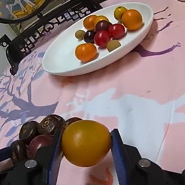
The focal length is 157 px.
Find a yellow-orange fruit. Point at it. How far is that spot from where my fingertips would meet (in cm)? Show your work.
Where the fingertips would meet: at (89, 137), depth ≈ 12.9 cm
Yellow-orange fruit: at (86, 142), depth ≈ 10.7 cm
Ahead = object depth - fingertip depth = 10.7 - 12.9 = -2.2 cm
Right of the fingertips ≈ -0.3 cm
Down from the fingertips ≈ -0.2 cm
Straight-line distance = √(ahead² + right² + down²) = √((-2.2)² + (-0.3)² + (-0.2)²) = 2.2 cm
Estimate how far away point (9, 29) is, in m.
1.394
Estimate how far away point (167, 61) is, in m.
0.193
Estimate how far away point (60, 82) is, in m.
0.301
